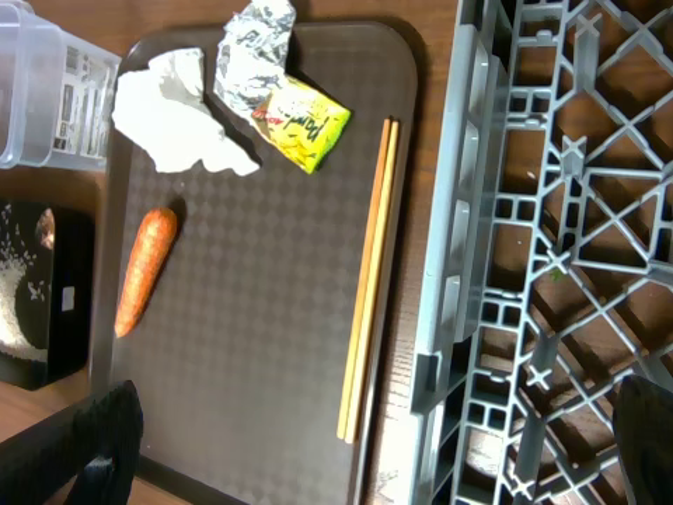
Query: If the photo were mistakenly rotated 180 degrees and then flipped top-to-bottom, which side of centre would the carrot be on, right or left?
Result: right
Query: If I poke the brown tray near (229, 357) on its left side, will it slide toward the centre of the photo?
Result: yes
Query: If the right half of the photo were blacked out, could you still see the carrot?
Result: yes
